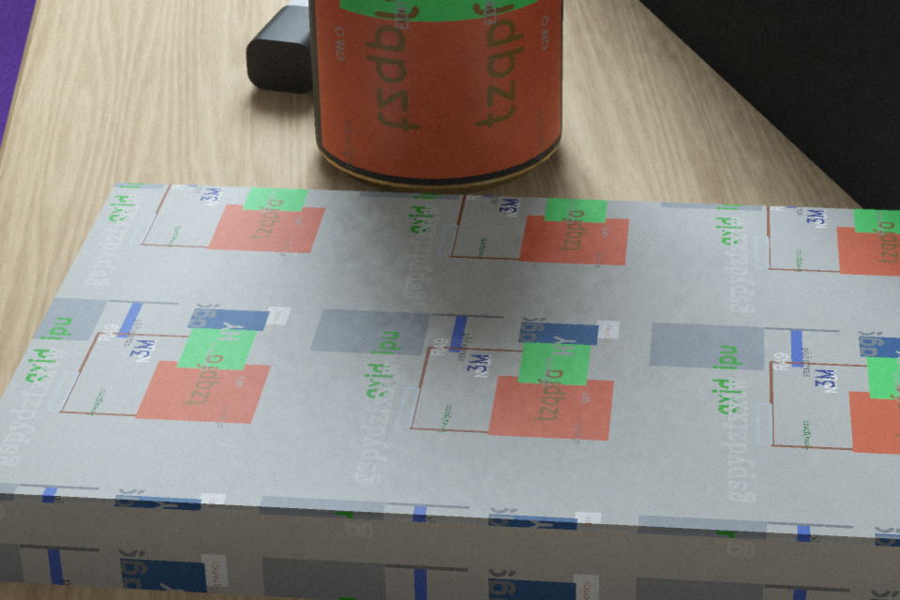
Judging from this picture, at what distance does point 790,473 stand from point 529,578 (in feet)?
0.178

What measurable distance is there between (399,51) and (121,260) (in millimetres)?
94

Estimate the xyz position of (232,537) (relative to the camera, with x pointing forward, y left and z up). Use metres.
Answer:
(0.432, 0.042, -0.045)

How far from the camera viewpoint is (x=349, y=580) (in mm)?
434

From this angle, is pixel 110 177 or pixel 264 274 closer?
pixel 264 274

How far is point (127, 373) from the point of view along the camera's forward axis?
0.471m

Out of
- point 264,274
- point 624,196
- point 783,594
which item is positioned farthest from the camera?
point 624,196

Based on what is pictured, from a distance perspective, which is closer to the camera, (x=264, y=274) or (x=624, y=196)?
(x=264, y=274)

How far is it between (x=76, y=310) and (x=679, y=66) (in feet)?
0.744

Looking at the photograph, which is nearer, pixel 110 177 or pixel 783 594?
pixel 783 594

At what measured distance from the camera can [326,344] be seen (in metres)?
0.480

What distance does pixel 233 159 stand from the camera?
1.982 feet

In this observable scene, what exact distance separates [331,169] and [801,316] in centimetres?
15.9

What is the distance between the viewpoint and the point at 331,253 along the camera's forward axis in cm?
51.5

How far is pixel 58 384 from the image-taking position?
468mm

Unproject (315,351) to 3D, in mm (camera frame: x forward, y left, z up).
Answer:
(478, 28, -11)

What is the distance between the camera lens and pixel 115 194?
542 mm

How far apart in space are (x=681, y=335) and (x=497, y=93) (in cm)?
11.3

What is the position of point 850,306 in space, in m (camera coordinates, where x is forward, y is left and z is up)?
(0.490, -0.087, -0.001)

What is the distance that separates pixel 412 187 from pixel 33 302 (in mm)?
102

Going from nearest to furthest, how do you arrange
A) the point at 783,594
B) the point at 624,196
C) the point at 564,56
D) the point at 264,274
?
the point at 783,594, the point at 264,274, the point at 624,196, the point at 564,56

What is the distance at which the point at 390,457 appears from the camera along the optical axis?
44.2 centimetres

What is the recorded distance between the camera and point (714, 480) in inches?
17.06
